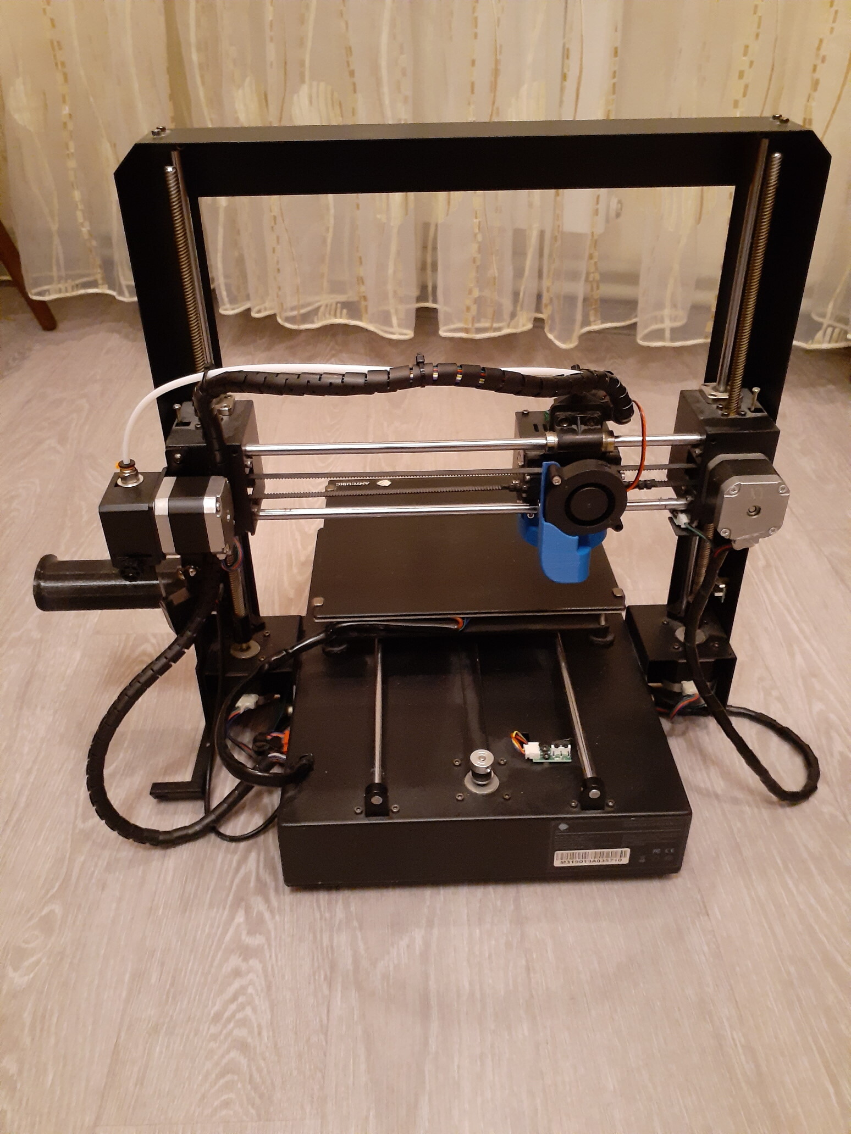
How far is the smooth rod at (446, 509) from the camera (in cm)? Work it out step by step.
Opposite edges: (258, 514), (687, 504)
Actual span ≈ 29.3 cm
Apparent span = √((687 - 258)² + (514 - 504)²) = 429 px
Focal length ≈ 880 px
Distance = focal length × actual span / apparent span = 880 × 29.3 / 429 = 60.1 cm
